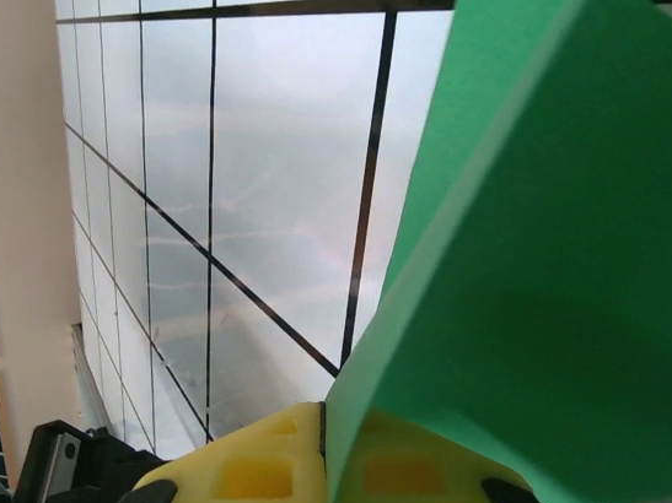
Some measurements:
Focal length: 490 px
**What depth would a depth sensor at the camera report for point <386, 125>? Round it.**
0.11 m

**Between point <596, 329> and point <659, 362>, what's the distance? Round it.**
0.01 m

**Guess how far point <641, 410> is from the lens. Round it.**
0.08 m

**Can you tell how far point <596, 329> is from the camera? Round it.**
0.08 m

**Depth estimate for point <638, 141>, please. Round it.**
0.07 m

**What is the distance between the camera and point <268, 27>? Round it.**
0.15 m

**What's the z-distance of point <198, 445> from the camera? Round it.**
0.27 m

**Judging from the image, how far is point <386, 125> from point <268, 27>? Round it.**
0.06 m

